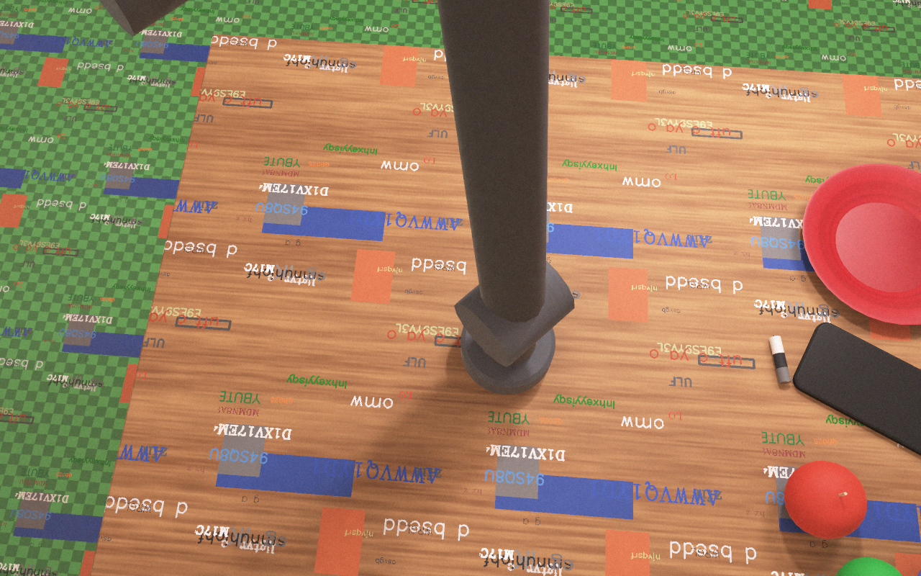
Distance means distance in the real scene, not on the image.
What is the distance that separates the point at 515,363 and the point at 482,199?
27.6 centimetres

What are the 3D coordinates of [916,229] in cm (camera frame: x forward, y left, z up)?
(80.3, -45.2, 5.8)

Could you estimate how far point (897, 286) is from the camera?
0.782m

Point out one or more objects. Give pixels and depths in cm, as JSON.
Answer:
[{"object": "battery", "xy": [780, 359], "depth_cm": 74.9}]

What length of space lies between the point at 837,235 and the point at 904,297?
0.085m

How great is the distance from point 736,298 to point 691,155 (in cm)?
15.9

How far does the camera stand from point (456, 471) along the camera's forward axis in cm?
72.3

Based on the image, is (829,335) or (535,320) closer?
(535,320)

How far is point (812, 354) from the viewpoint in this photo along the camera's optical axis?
753 millimetres

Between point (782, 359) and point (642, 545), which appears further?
point (782, 359)

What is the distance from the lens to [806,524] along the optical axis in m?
0.669

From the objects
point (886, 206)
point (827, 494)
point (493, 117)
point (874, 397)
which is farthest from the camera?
point (886, 206)

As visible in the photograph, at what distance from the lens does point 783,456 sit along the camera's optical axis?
727mm

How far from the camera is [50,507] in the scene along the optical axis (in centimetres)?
140.2

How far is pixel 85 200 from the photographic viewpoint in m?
1.615

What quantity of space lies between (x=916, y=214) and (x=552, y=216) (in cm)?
36.2

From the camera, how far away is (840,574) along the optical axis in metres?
0.662

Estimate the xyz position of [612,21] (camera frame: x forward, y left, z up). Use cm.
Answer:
(177.2, -33.2, 58.2)
